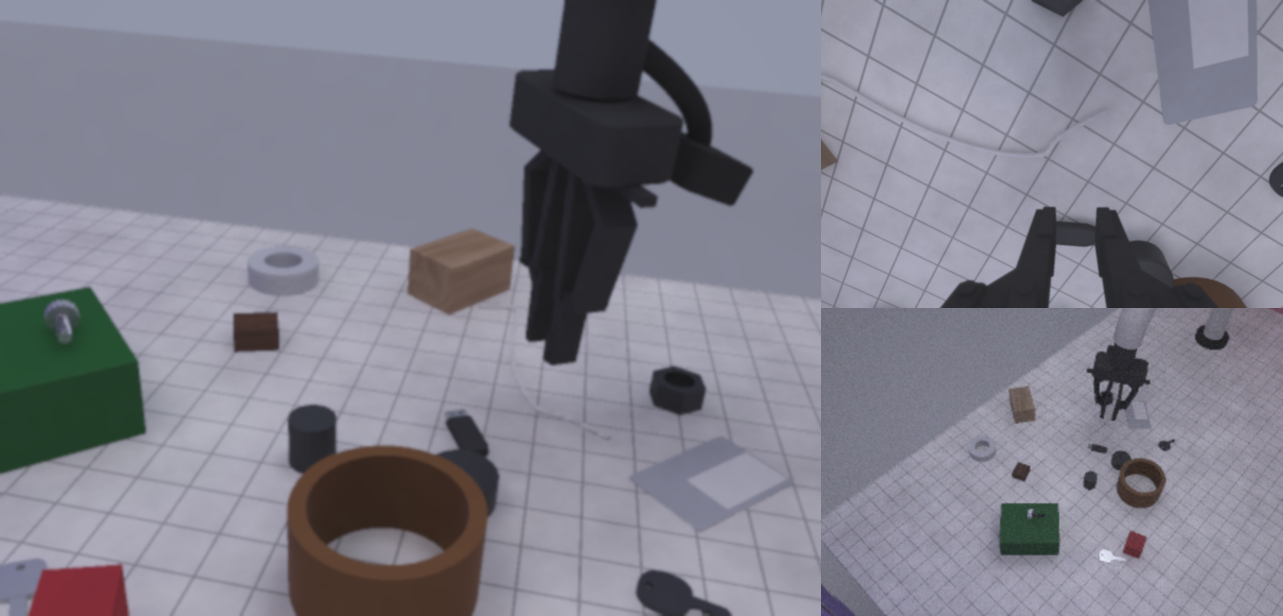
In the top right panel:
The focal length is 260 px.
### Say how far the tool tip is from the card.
approx. 11.8 cm

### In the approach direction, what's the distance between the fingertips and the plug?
approx. 5.5 cm

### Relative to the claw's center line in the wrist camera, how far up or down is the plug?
down by 4.3 cm

